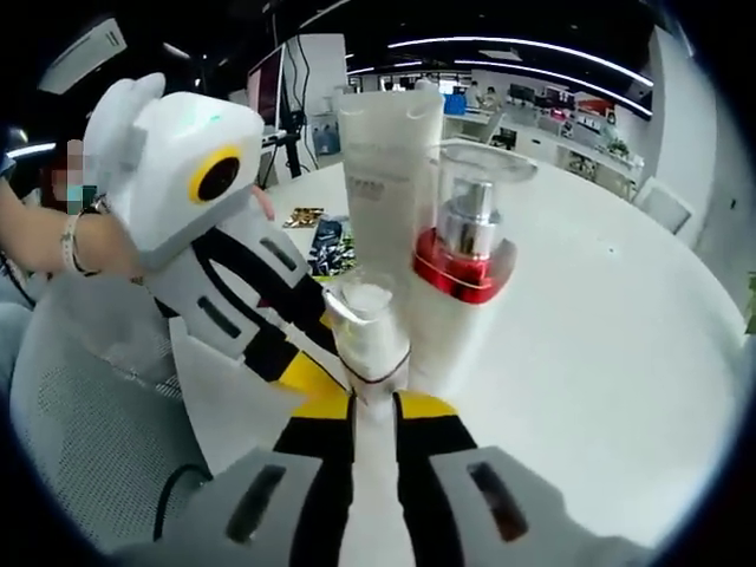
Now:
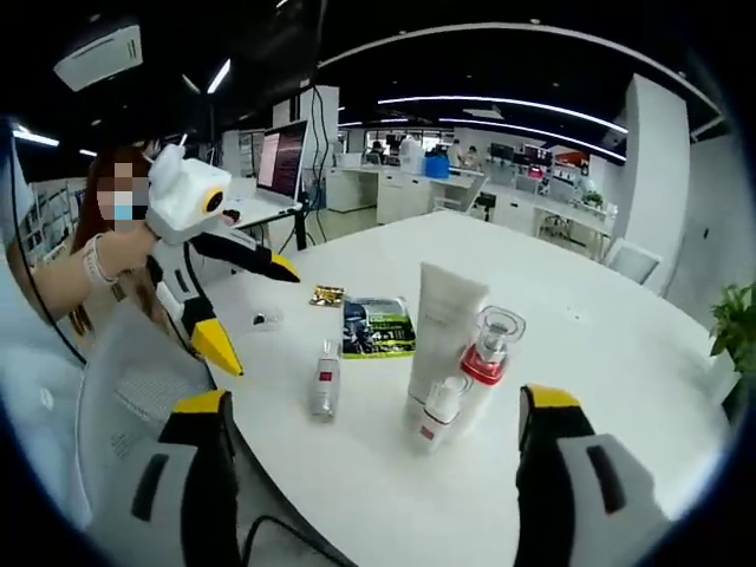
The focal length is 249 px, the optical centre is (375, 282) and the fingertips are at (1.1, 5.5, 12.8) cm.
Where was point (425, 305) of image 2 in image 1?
[350, 160]
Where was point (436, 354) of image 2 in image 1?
[369, 251]
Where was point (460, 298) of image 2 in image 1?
[399, 134]
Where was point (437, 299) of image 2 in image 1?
[364, 144]
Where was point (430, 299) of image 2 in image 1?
[354, 147]
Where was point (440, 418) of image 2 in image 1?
[363, 374]
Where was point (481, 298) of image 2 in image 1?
[434, 125]
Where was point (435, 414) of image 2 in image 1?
[355, 366]
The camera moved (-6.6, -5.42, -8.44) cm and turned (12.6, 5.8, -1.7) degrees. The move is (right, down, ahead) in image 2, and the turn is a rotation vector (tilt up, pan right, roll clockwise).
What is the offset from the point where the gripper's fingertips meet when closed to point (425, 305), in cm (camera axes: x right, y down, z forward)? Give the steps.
In image 1: (350, 160)
Lens distortion: small
With the camera's turn undone = (350, 160) rotated by (-12.6, -5.8, 1.7) degrees = (330, 220)
Shift in x = 330 - 425 = -95 px
Pixels from centre = 330 - 375 = -45 px
Depth = (focal length * move right - pixels from centre * move ahead) / shift = (249 * (-6.6) - (-45) * (-8.44)) / (-95) = (-1643.4 - 379.8) / (-95) = -2023.2 / (-95) = 21.3 cm
Right of the camera = (x - centre x) * depth / focal length = (425 - 375) * 21.3 / 249 = 4.3 cm
Down from the camera = (y - centre y) * depth / focal length = (305 - 282) * 21.3 / 249 = 2.0 cm
Offset = (right, down, depth) - fingertips = (4.3, 2.0, 21.3) - (1.1, 5.5, 12.8) = (3.2, -3.5, 8.5) cm
Between the fingers? no
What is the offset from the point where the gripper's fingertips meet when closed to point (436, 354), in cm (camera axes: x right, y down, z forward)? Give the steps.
In image 1: (369, 251)
Lens distortion: small
With the camera's turn undone = (369, 251) rotated by (-12.6, -5.8, 1.7) degrees = (344, 305)
Shift in x = 344 - 436 = -92 px
Pixels from centre = 344 - 375 = -31 px
Depth = (focal length * move right - pixels from centre * move ahead) / shift = (249 * (-6.6) - (-31) * (-8.44)) / (-92) = (-1643.4 - 261.64) / (-92) = -1905.04 / (-92) = 20.7 cm
Right of the camera ~ 5.3 cm
Down from the camera ~ 6.4 cm
Offset = (right, down, depth) - fingertips = (5.3, 6.4, 20.7) - (1.1, 5.5, 12.8) = (4.2, 0.9, 7.9) cm
Between the fingers? no
